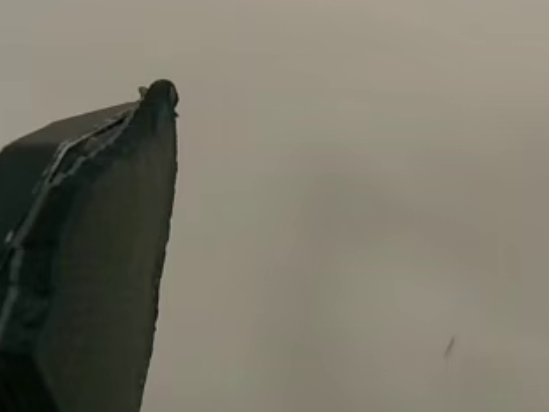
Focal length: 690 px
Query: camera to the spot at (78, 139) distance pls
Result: 2.9 in
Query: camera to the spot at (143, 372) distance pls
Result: 3.3 in
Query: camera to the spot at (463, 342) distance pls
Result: 4.5 in
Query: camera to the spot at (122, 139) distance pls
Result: 3.1 in
